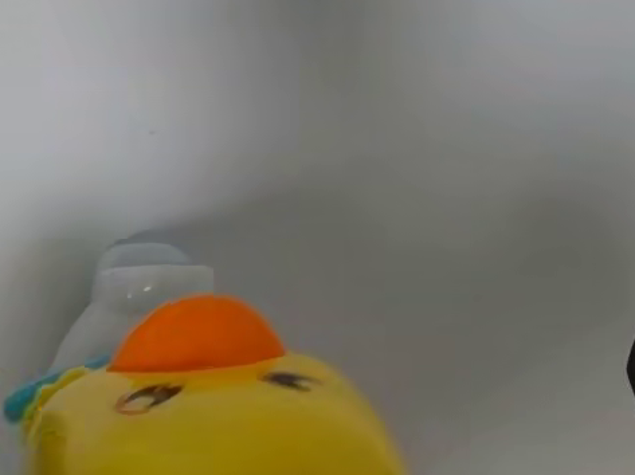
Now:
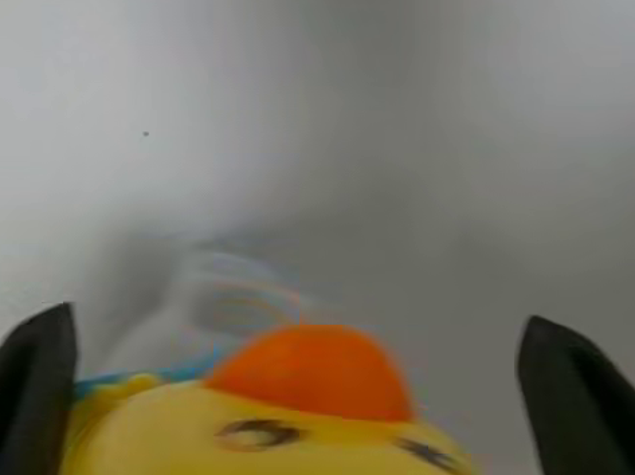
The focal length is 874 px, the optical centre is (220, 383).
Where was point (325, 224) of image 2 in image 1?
[281, 214]
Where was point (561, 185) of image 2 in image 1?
[493, 175]
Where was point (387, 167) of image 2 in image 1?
[335, 161]
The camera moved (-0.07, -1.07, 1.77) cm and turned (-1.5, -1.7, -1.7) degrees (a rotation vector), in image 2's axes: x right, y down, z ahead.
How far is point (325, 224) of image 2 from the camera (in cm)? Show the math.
Same point in image 1: (281, 214)
Lens distortion: small
Without the rotation = (281, 214) rotated by (1.5, 1.7, 1.7) degrees = (313, 192)
Parallax in y = 192 − 224 = -32 px
Pixels from centre = 192 − 383 = -191 px
Depth = (focal length × move down − pixels from centre × move ahead) / parallax = (874 × (-1.07) − (-191) × 1.77) / (-32) = (-935.18 − (-338.07)) / (-32) = -597.11 / (-32) = 18.7 cm
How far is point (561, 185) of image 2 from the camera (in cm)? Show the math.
Same point in image 1: (493, 175)
Lens distortion: small
Without the rotation = (493, 175) rotated by (1.5, 1.7, 1.7) degrees = (530, 157)
Parallax in x = 530 − 561 = -31 px
Pixels from centre = 530 − 220 = 310 px
Depth = (focal length × move right − pixels from centre × move ahead) / parallax = (874 × (-0.07) − 310 × 1.77) / (-31) = (-61.18 − 548.7) / (-31) = -609.88 / (-31) = 19.7 cm
